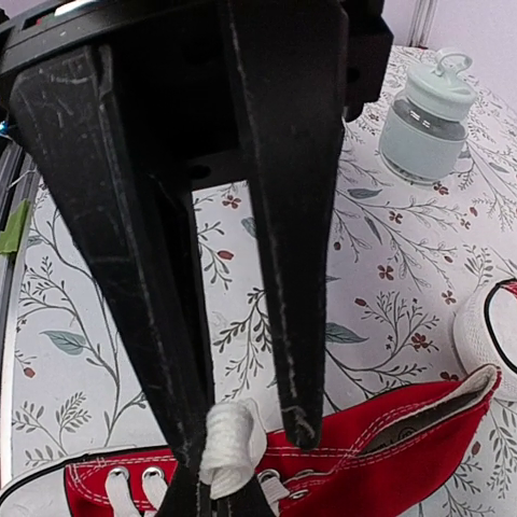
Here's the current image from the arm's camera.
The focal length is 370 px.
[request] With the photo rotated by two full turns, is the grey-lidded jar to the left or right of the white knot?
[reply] right
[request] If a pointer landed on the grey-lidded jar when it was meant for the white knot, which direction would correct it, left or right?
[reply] left
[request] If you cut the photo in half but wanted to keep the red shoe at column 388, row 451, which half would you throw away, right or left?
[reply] left
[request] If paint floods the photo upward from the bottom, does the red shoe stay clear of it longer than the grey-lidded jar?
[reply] no
